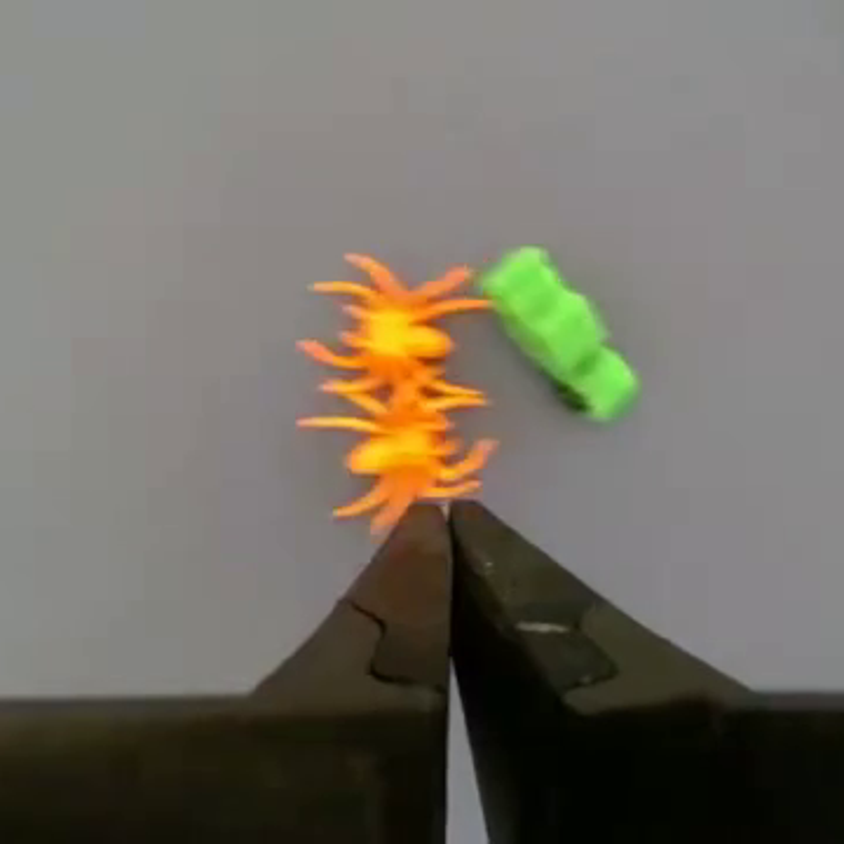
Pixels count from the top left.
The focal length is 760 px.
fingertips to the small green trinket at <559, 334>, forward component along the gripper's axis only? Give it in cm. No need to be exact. About 4 cm.
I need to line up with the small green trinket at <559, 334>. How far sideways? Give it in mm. 24 mm to the right.
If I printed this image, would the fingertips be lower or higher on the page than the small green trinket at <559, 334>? Lower.
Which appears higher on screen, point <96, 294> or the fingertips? Point <96, 294>.
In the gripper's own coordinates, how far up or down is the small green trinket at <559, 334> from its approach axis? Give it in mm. 22 mm up.
